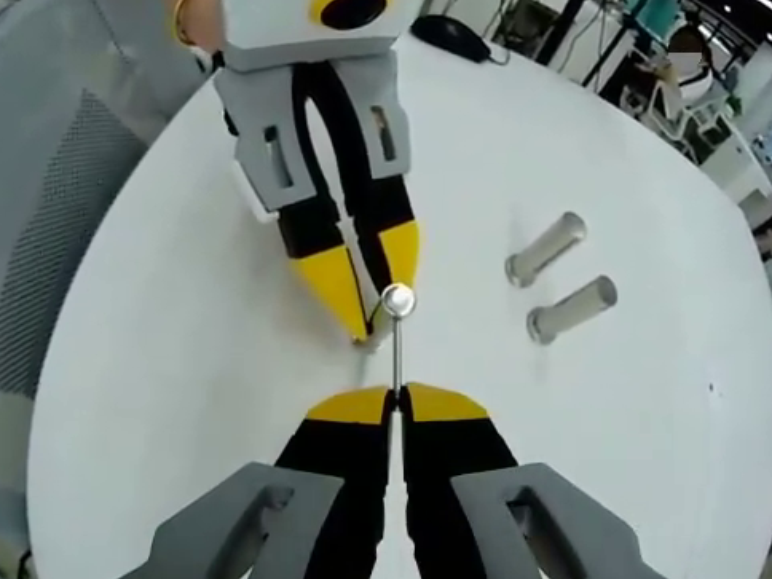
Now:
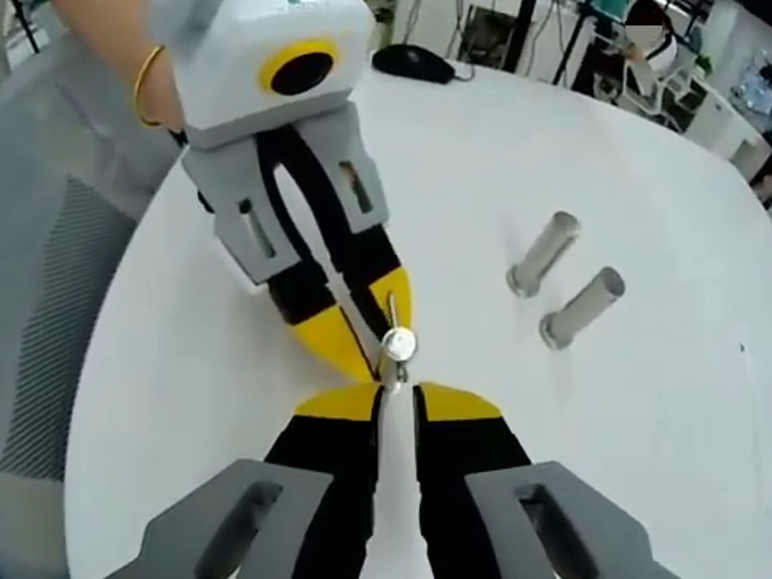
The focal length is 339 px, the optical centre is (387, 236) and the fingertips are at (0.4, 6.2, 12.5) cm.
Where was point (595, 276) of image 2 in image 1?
[590, 281]
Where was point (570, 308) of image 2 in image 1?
[559, 307]
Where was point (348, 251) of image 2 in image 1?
[364, 195]
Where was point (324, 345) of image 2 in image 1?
[324, 287]
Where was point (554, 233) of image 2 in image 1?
[559, 232]
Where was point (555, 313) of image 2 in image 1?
[544, 308]
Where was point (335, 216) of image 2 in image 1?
[358, 158]
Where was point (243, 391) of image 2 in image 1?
[235, 329]
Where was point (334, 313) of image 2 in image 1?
[340, 253]
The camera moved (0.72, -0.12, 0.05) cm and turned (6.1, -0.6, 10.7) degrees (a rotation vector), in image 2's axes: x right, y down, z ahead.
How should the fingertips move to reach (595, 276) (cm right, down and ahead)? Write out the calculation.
In image 1: (590, 281)
Lens distortion: too large to triangulate
Depth by eye ≈ 16.0 cm
Right of the camera ≈ 11.4 cm
Down from the camera ≈ 2.2 cm
From the fingertips = (right, down, depth) - fingertips = (11.4, 2.2, 16.0) - (0.4, 6.2, 12.5) = (11.0, -4.0, 3.5) cm
Between the fingers? no
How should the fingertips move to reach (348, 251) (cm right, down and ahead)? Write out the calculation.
In image 1: (364, 195)
Lens distortion: small
Without the rotation = (364, 195) rotated by (-6.1, 0.6, -10.7) degrees = (364, 236)
Parallax in x = 364 - 348 = 16 px
Pixels from centre = 364 - 387 = -23 px
Depth = (focal length * move right - pixels from centre * move ahead) / parallax = (339 * 0.72 - (-23) * 0.05) / 16 = (244.08 - (-1.15)) / 16 = 245.23 / 16 = 15.3 cm
Right of the camera = (x - centre x) * depth / focal length = (348 - 387) * 15.3 / 339 = -1.8 cm
Down from the camera = (y - centre y) * depth / focal length = (251 - 236) * 15.3 / 339 = 0.7 cm
From the fingertips = (right, down, depth) - fingertips = (-1.8, 0.7, 15.3) - (0.4, 6.2, 12.5) = (-2.2, -5.5, 2.8) cm
Between the fingers? no
